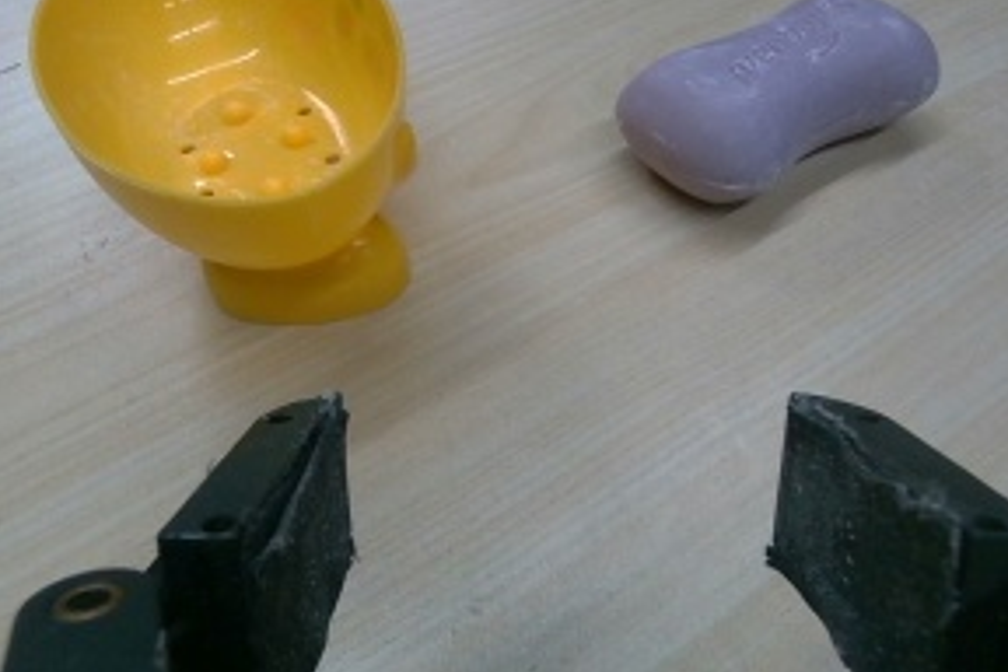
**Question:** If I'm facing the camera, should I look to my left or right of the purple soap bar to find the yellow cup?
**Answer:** right

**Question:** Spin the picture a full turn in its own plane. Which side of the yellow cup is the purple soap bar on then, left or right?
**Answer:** right

